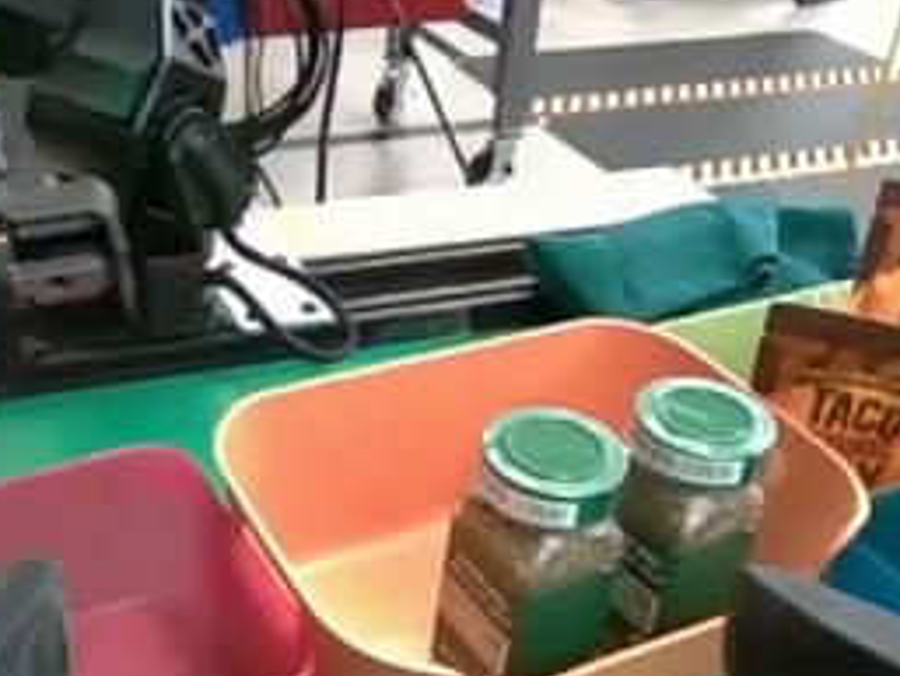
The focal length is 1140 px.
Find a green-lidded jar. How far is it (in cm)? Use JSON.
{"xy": [534, 558], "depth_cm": 34.3}
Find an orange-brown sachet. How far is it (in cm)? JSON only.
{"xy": [884, 383], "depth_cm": 40.8}
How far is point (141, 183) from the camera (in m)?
0.49
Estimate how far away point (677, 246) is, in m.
0.57
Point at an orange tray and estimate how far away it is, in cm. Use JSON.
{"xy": [344, 446], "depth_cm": 44.0}
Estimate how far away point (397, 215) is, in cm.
72.7
